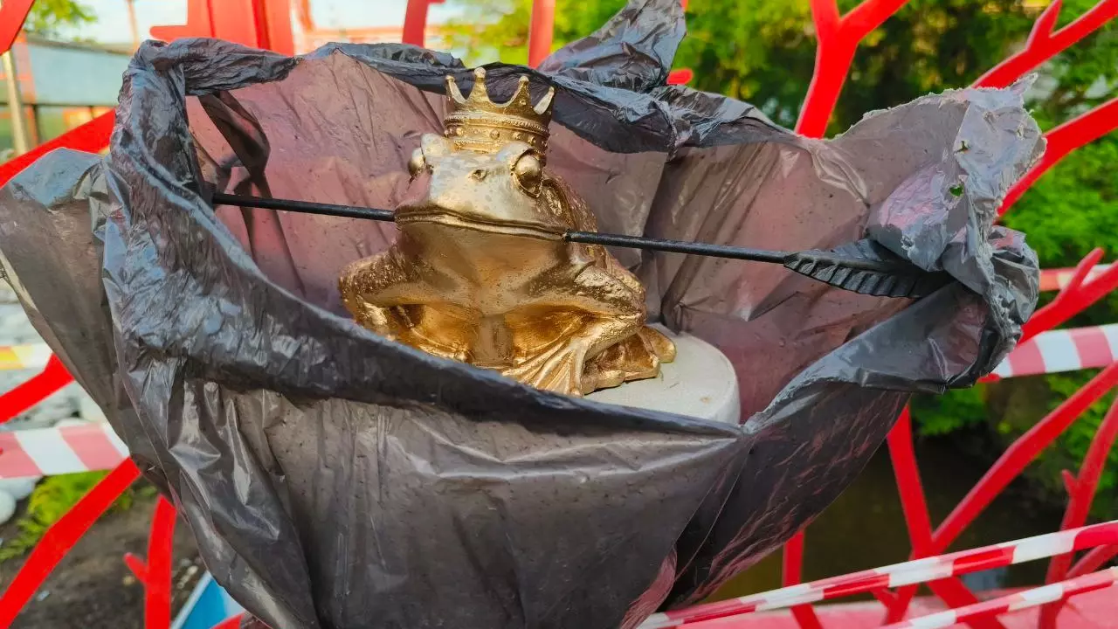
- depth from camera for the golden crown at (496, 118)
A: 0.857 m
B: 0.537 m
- A: 0.857 m
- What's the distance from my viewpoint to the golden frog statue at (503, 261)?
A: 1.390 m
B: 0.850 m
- B: 0.850 m
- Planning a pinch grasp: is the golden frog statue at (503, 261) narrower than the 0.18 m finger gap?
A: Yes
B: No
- B: No
